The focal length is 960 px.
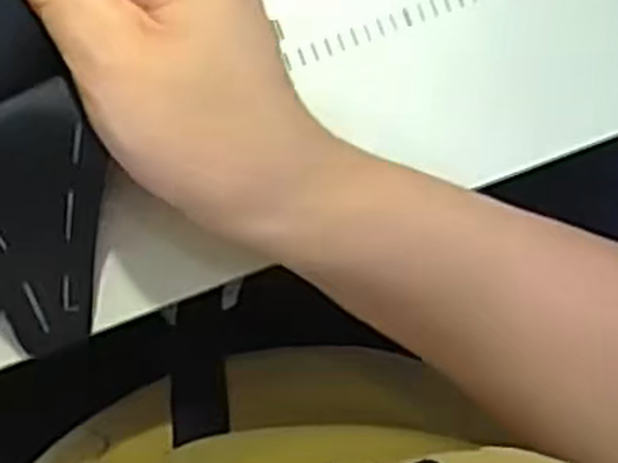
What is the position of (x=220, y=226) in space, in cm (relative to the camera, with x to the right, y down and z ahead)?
(-2.5, -0.2, 26.8)

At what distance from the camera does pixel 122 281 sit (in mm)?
325

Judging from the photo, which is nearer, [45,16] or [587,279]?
[45,16]

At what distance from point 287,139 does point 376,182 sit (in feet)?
0.10

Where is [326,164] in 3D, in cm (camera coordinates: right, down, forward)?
(0.5, -1.9, 27.1)

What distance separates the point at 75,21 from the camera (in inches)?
9.87

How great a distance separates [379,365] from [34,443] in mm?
166

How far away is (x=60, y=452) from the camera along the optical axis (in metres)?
0.42

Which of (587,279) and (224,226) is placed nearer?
(224,226)

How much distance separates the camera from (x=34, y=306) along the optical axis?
30.8cm

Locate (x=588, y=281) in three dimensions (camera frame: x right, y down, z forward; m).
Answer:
(0.086, 0.015, 0.305)

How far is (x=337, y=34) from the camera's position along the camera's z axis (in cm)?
33.2

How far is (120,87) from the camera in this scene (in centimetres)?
25.1

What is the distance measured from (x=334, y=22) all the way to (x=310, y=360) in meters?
0.15

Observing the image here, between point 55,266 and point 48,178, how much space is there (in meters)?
0.03

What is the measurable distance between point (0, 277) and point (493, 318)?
154 millimetres

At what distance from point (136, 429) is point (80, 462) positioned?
27 millimetres

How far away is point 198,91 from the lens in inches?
9.89

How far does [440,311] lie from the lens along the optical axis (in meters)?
0.30

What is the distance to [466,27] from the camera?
33.6 centimetres
